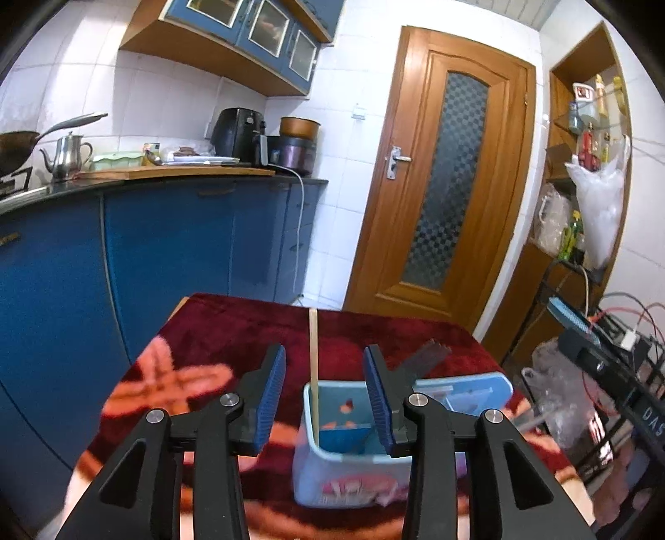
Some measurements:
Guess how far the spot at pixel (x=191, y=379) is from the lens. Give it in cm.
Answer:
25.0 cm
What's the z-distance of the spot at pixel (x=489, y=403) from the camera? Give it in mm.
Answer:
202 mm
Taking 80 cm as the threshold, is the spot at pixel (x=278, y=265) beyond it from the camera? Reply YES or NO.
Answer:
YES
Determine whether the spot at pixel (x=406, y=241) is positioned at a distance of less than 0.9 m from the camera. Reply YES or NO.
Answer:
NO
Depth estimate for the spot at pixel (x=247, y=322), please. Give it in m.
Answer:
0.376 m
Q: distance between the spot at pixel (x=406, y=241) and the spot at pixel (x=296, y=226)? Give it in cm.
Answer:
59.9 cm
